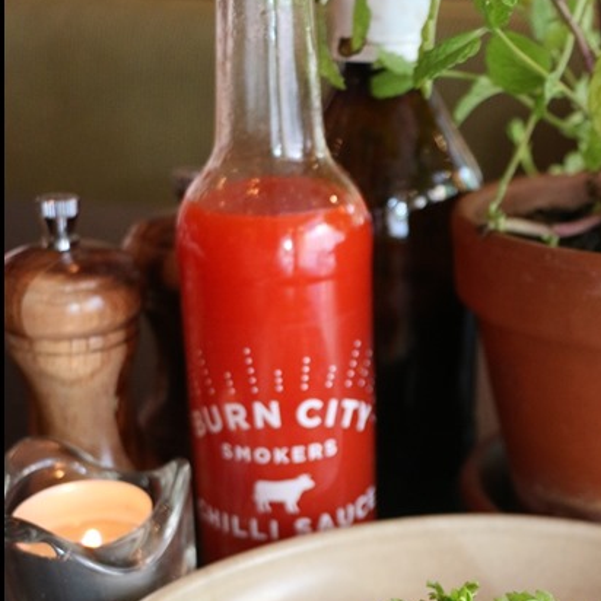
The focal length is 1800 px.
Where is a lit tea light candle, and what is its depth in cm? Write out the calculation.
Location: (85, 512)
Edge pixels: (15, 517), (150, 503)
Apparent span = sqrt((150 - 15)^2 + (517 - 503)^2) = 136 px
Real span ≈ 4.0 cm
Distance = focal length * real span / apparent span = 1800 * 4.0 / 136 = 52.9 cm
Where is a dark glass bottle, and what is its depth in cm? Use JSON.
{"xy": [409, 258], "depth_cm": 59.5}
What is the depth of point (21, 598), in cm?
49.3
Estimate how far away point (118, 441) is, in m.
0.567
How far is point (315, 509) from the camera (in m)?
0.551
